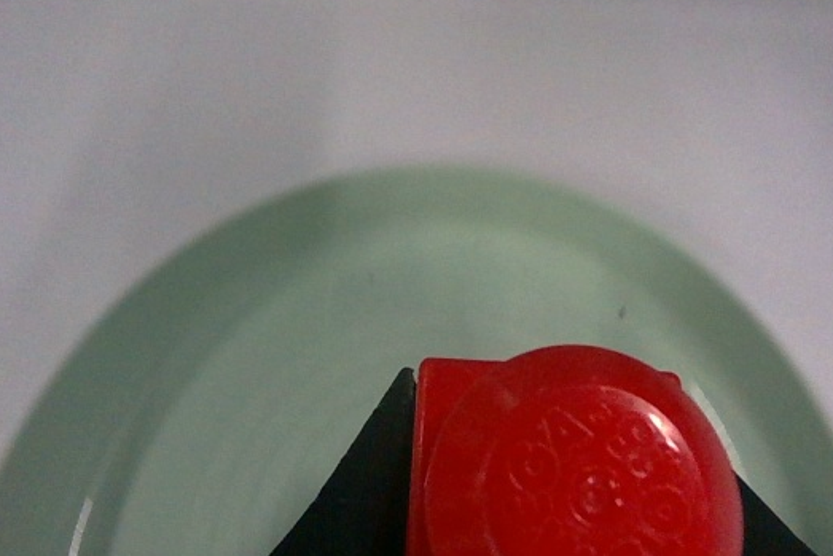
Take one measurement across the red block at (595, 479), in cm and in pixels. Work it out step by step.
Actual size ≈ 3.5 cm
Edges: (411, 479), (738, 479)
Size in pixels = 738 − 411 = 327 px
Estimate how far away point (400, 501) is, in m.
0.072
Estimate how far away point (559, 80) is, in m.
0.233
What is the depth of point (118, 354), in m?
0.151
